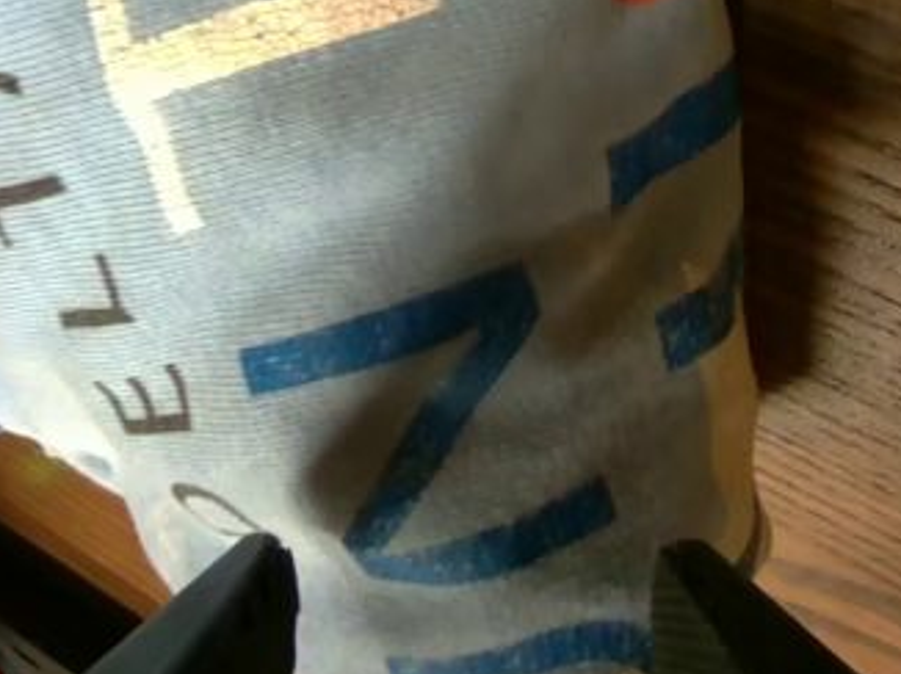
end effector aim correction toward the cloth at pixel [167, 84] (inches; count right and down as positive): -1.1, -2.0
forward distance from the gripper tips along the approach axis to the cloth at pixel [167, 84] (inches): 0.4
